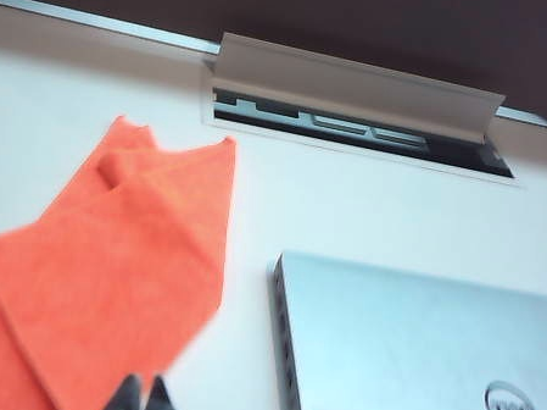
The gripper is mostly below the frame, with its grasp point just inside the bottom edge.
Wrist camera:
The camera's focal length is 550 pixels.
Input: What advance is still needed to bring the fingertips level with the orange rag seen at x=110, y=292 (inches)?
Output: 9.6 inches
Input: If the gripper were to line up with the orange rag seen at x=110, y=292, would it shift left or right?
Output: left
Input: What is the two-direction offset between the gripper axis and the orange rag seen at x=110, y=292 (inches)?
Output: left: 2.2 inches, then down: 7.4 inches
